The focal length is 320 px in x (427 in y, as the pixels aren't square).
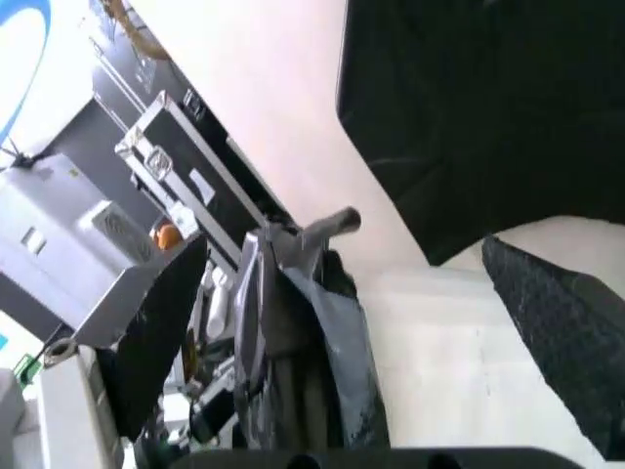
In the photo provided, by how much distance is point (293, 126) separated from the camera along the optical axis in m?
0.633

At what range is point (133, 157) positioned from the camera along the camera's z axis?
109.6 cm

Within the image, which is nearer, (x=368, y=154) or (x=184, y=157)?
(x=368, y=154)

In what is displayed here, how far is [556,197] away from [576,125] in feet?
0.291

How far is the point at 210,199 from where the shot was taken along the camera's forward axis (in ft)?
4.099

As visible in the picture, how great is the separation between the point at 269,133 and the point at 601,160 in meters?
0.556

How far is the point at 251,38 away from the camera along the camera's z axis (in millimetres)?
544

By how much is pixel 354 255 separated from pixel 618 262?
0.508 metres

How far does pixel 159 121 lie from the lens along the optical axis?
112.7cm

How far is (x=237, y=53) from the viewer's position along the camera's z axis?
0.590 meters

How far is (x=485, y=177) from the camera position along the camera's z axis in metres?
0.394

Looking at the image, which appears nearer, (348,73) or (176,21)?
(348,73)

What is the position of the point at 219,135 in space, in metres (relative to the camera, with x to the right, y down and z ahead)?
(-0.354, -0.298, 1.280)

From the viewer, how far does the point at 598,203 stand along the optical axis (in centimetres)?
33.3

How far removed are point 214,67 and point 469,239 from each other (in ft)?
1.802

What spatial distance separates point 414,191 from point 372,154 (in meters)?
0.072

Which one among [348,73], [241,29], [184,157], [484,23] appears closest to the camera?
[484,23]

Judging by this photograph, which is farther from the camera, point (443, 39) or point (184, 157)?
point (184, 157)

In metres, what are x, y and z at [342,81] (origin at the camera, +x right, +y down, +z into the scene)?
(0.045, -0.146, 0.405)

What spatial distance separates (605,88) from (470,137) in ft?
0.402

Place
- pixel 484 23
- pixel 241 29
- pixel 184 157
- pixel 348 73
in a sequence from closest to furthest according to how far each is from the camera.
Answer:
1. pixel 484 23
2. pixel 348 73
3. pixel 241 29
4. pixel 184 157

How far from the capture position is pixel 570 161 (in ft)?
1.055

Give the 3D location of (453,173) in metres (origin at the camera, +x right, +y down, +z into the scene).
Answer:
(0.191, -0.059, 0.411)
